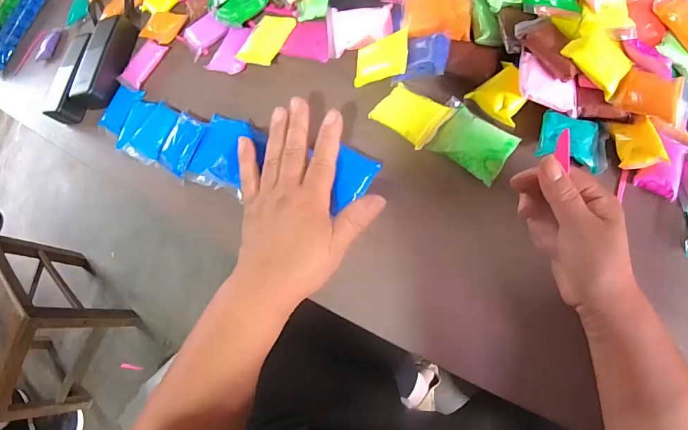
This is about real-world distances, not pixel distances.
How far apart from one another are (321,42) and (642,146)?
33.1 centimetres

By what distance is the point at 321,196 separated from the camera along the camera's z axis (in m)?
0.34

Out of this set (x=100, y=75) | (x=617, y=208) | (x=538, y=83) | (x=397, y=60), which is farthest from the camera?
(x=100, y=75)

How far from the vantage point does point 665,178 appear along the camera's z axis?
30.5cm

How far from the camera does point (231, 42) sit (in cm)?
45.8

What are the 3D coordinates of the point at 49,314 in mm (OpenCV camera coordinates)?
(-730, 221, 850)

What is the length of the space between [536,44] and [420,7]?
11.8cm

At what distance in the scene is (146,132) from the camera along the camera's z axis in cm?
46.2

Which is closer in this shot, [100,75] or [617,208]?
[617,208]

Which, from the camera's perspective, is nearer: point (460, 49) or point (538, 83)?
point (538, 83)

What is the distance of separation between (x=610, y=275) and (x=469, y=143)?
165 mm

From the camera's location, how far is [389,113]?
384 mm

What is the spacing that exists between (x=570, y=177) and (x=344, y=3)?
0.29m

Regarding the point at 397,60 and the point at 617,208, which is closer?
the point at 617,208

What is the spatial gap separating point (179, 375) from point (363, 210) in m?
0.20

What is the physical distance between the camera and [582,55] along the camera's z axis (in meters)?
0.30

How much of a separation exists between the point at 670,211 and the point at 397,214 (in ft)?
0.87

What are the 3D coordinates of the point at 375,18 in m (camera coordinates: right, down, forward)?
(0.030, -0.202, 0.406)

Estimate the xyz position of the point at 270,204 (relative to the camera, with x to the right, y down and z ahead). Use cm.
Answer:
(-6.0, -0.9, 34.9)

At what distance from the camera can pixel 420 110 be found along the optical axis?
0.38 meters

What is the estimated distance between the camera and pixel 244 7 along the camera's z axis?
1.456ft

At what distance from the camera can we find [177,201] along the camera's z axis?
43.94 inches

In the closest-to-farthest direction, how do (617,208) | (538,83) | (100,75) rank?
1. (617,208)
2. (538,83)
3. (100,75)
